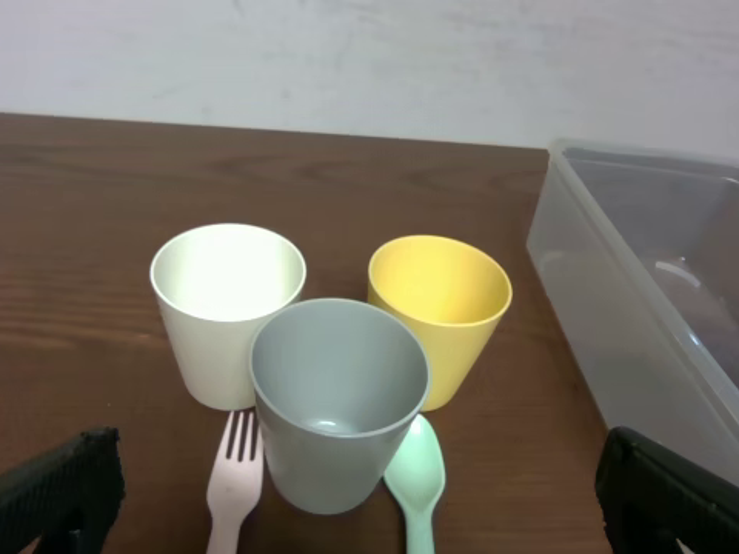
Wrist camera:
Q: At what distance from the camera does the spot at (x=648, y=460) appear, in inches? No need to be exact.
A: About 3in
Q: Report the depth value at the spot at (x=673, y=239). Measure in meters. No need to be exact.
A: About 0.46m
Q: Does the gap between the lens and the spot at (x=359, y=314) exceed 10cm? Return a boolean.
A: True
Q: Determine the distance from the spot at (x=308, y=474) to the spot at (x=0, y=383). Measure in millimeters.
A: About 191mm
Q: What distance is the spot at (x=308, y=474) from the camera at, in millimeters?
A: About 215mm
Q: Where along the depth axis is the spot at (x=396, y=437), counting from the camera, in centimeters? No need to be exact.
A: About 20cm
